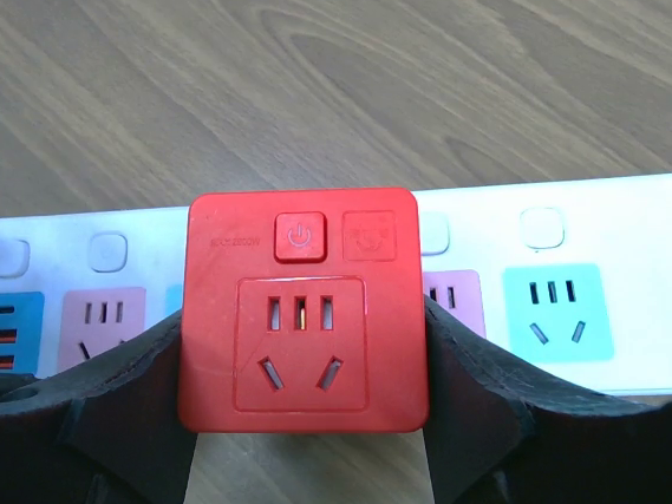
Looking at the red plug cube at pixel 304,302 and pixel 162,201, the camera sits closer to the red plug cube at pixel 304,302.
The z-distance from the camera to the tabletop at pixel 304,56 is 23.0 centimetres.
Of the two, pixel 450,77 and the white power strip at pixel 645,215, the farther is pixel 450,77.
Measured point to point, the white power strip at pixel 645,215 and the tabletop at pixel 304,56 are 16.5 centimetres apart.
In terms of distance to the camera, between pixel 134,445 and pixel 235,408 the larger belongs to pixel 235,408.
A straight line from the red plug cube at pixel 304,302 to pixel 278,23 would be 17.8 centimetres long.
